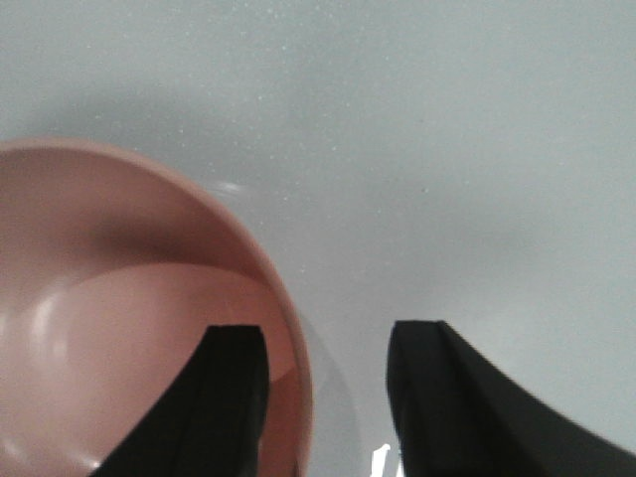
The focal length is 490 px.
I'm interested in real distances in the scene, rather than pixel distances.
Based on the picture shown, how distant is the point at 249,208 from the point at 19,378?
0.098 m

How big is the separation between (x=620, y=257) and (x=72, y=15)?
0.208m

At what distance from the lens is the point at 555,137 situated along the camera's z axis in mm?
168

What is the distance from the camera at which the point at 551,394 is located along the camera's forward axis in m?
0.169

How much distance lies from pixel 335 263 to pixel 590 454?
0.111 m

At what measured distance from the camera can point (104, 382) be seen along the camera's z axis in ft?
0.570

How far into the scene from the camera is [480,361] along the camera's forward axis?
94 mm

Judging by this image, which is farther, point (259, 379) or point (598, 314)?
point (598, 314)

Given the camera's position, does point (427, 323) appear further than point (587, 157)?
No

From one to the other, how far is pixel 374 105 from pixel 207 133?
0.059 m

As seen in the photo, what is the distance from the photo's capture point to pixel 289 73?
6.78 inches

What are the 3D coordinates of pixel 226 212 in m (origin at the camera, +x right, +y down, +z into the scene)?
(-0.030, -0.005, 0.165)

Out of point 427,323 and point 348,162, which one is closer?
point 427,323

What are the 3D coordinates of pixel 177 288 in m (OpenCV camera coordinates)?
(-0.047, 0.021, 0.167)

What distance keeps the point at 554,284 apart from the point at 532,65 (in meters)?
0.075

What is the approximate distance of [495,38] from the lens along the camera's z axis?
0.169 metres

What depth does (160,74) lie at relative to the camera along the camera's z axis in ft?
0.564

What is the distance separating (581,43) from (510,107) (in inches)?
1.24

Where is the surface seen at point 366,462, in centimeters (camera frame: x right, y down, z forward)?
(1.8, 8.4, 17.5)

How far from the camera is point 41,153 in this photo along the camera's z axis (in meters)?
0.122

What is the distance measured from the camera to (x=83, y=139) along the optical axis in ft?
0.568
